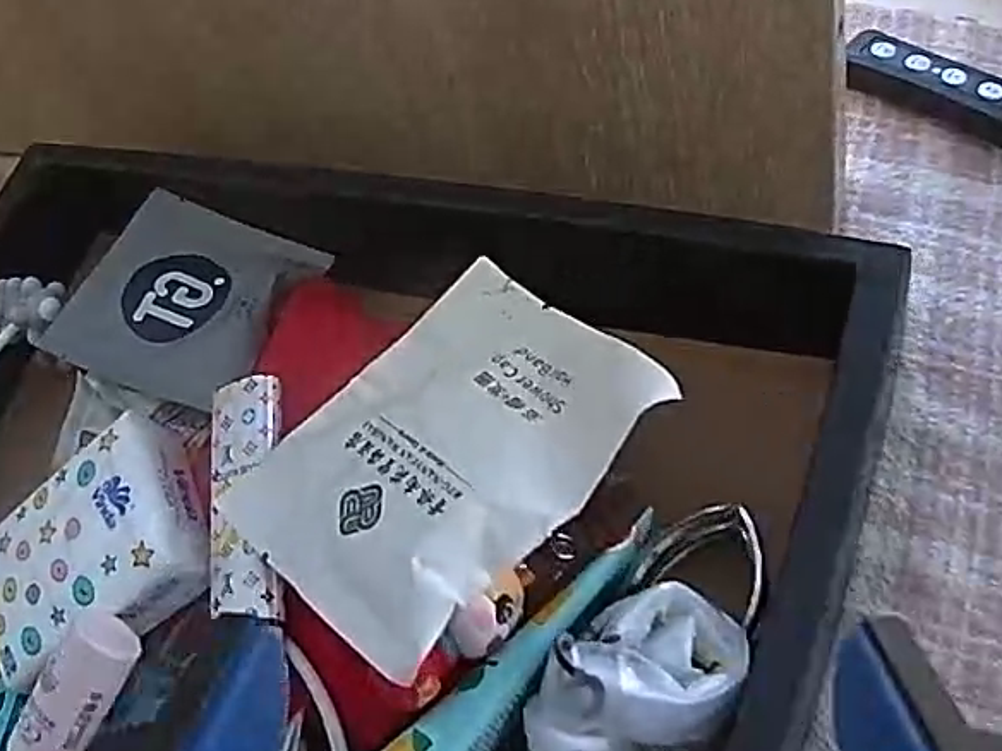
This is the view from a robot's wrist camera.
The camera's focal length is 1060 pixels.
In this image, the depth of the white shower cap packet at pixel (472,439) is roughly 23.8cm.
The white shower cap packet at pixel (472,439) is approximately 9.3cm in width.
